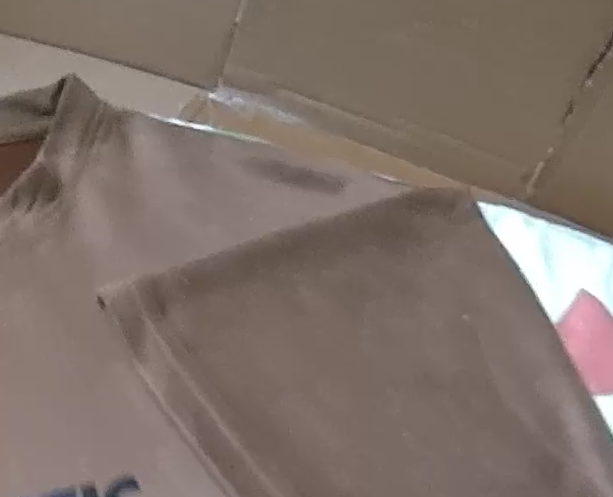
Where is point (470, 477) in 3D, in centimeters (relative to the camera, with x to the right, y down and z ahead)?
(5.6, 7.9, 21.1)

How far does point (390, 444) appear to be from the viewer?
21.4cm

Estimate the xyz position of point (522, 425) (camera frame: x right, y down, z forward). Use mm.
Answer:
(82, 67, 234)

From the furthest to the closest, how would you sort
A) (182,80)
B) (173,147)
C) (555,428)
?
1. (182,80)
2. (173,147)
3. (555,428)

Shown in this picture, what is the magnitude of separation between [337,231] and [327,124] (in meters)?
0.131

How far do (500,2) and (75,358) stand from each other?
0.282 meters

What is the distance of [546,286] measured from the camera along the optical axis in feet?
1.034

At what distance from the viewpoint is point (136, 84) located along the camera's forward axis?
0.405 metres

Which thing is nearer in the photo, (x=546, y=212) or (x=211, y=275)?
(x=211, y=275)

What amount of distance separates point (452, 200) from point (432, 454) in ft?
0.507

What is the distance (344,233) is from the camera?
0.970 ft

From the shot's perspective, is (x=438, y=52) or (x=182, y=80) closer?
(x=438, y=52)

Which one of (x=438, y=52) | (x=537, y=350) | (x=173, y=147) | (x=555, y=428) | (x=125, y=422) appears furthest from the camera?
(x=438, y=52)

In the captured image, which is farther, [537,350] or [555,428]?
[537,350]

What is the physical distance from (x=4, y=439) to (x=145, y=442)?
1.77 inches

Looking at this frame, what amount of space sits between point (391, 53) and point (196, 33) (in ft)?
0.403

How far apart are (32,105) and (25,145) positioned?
0.021m

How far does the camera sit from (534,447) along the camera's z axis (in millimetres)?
228

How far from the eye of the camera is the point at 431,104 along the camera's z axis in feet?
1.261

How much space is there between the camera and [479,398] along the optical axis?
0.240 m

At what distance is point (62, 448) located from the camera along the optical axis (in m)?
0.181

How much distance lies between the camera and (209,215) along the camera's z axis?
279mm

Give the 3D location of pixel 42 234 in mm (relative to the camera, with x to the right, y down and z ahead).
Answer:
(-104, -9, 243)
